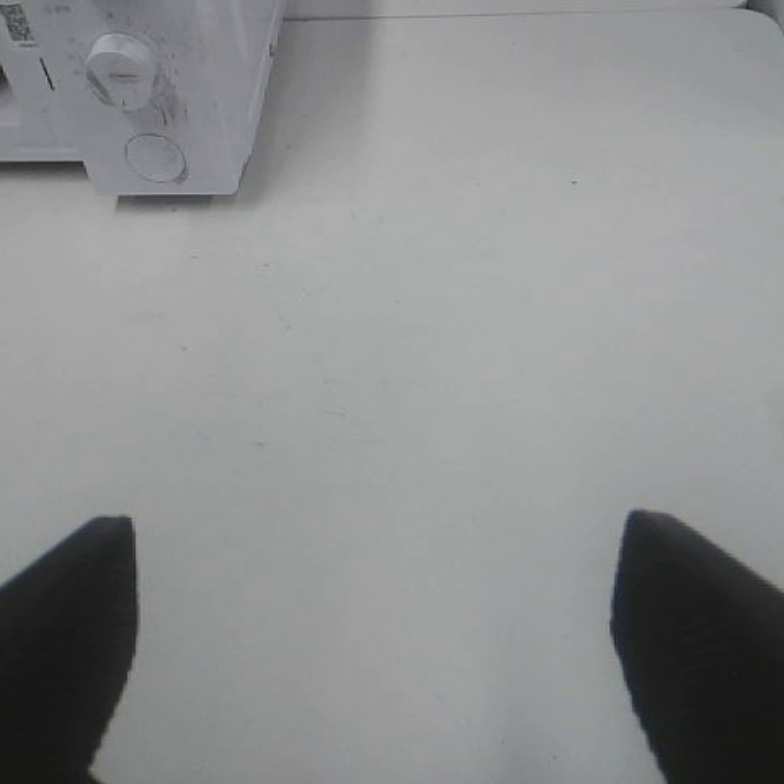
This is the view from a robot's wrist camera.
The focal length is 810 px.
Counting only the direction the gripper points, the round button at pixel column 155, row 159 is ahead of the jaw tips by 41.4 cm.
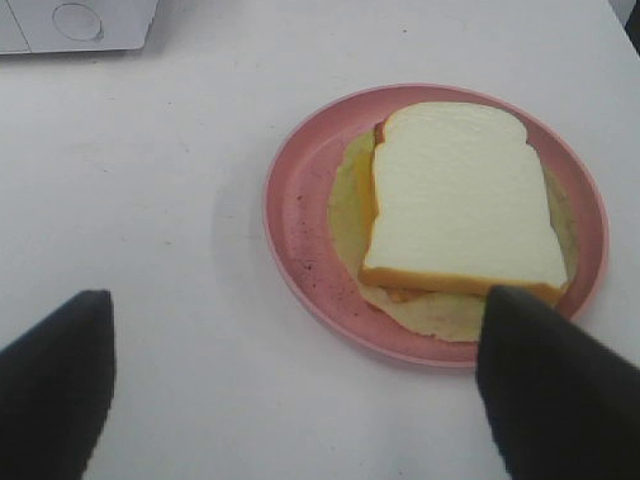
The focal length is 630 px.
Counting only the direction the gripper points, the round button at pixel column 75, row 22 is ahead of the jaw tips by 40.5 cm.
